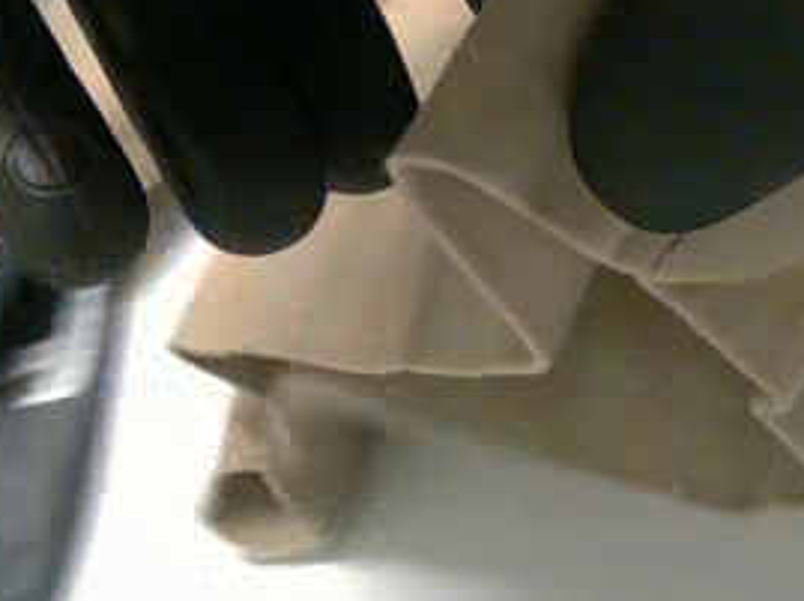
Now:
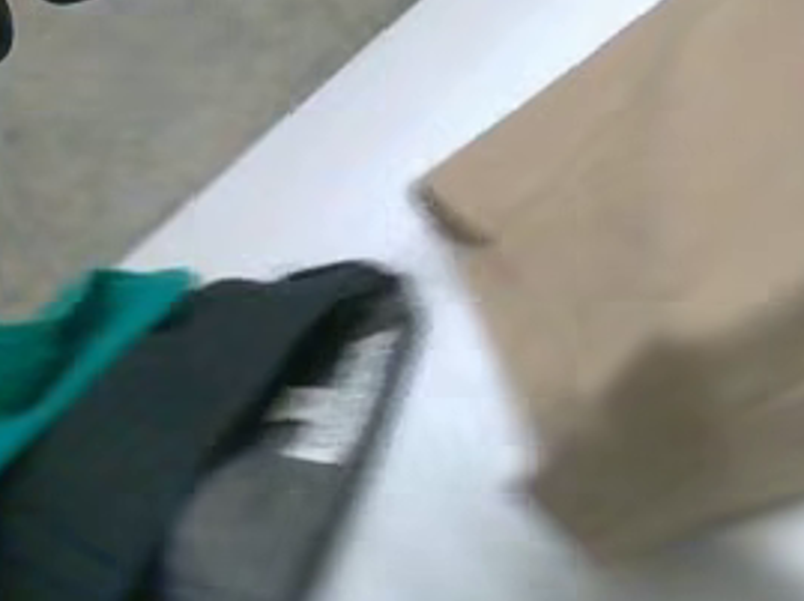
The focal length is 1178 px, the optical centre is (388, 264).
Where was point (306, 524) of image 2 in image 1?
[55, 456]
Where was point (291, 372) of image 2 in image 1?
[7, 337]
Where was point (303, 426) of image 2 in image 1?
[35, 376]
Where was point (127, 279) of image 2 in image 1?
out of view
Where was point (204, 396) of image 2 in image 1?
out of view
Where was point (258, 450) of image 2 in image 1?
out of view
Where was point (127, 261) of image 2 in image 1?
out of view
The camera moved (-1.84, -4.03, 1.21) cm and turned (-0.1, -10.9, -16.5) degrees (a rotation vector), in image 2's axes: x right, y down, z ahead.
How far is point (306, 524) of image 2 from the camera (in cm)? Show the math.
In image 1: (55, 456)
Lens distortion: small
Corrected for the turn = (55, 456) rotated by (0.1, 10.9, 16.5) degrees = (246, 379)
Shift in y = 379 - 524 = -145 px
Pixels from centre = 379 - 264 = 115 px
Depth = (focal length × move down - pixels from centre × move ahead) / shift = (1178 × (-4.03) - 115 × 1.21) / (-145) = (-4747.34 - 139.15) / (-145) = -4886.49 / (-145) = 33.7 cm
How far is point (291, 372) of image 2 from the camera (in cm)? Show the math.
In image 1: (7, 337)
Lens distortion: small
Corrected for the turn = (7, 337) rotated by (0.1, 10.9, 16.5) degrees = (236, 257)
Shift in y = 257 - 372 = -115 px
Pixels from centre = 257 - 264 = -7 px
Depth = (focal length × move down - pixels from centre × move ahead) / shift = (1178 × (-4.03) - (-7) × 1.21) / (-115) = (-4747.34 - (-8.47)) / (-115) = -4738.87 / (-115) = 41.2 cm
